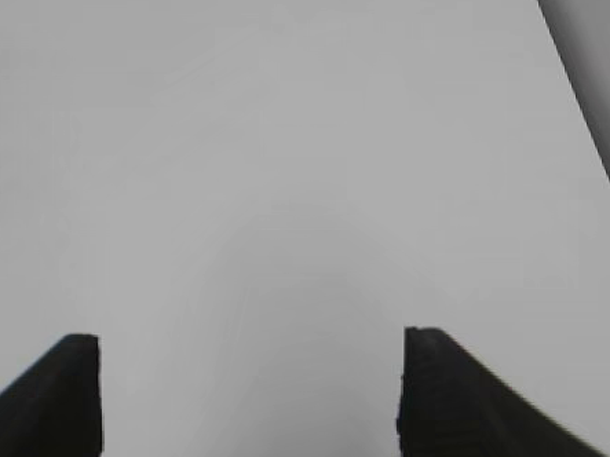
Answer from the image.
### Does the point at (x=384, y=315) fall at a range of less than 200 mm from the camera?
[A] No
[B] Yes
A

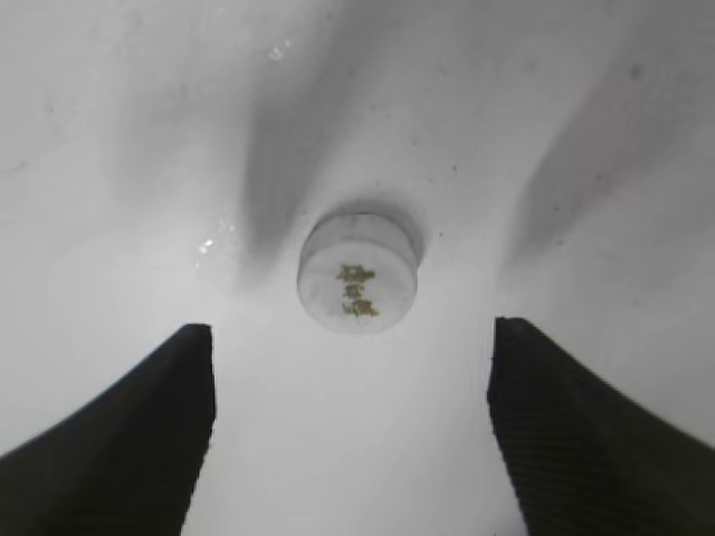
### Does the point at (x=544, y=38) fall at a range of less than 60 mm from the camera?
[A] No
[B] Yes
A

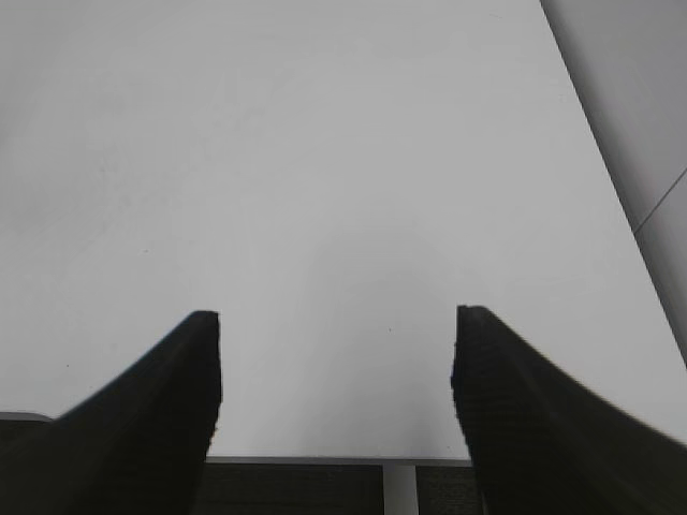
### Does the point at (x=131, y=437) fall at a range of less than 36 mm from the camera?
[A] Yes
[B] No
B

